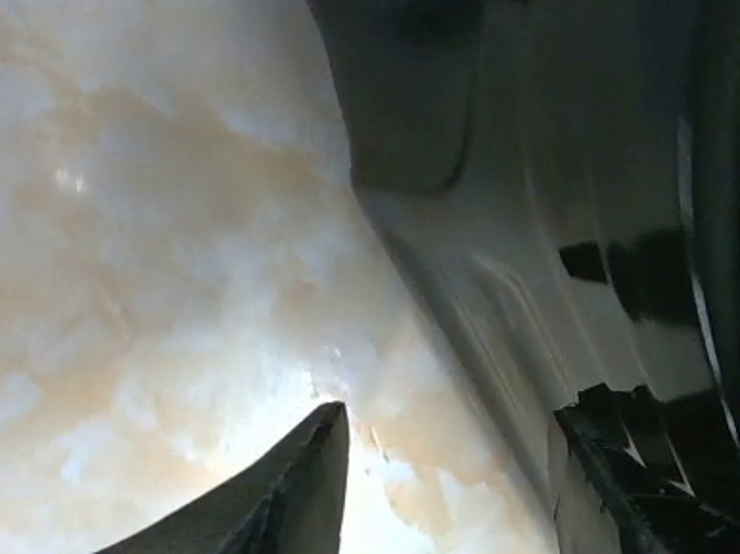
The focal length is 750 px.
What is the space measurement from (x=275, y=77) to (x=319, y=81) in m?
0.010

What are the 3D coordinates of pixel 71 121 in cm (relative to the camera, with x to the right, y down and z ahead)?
(-5.7, -3.0, 15.3)

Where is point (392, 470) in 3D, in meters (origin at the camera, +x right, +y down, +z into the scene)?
(0.006, 0.053, 0.201)

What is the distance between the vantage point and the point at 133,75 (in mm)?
156

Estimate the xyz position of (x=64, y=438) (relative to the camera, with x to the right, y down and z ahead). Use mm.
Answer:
(-64, 34, 163)

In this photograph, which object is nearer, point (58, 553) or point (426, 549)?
point (58, 553)

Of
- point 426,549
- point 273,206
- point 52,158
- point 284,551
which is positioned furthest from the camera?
point 426,549

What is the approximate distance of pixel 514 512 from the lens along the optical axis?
22.5 centimetres

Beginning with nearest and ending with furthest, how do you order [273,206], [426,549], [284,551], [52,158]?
[284,551] → [52,158] → [273,206] → [426,549]

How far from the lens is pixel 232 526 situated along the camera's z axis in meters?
0.088

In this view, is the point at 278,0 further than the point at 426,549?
No

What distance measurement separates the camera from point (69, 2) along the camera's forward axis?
149 mm

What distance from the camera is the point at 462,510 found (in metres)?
0.216

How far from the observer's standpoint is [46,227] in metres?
0.154

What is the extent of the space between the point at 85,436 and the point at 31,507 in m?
0.018

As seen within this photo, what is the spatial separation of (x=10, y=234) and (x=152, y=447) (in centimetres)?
5.4

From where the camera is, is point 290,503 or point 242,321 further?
point 242,321

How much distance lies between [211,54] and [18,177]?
4.5 cm

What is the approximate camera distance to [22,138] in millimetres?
150

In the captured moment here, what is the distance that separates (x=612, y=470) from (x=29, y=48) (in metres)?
0.127

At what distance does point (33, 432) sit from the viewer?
6.29 inches

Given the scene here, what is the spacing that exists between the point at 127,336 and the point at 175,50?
6.0 centimetres

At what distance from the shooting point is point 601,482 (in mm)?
99
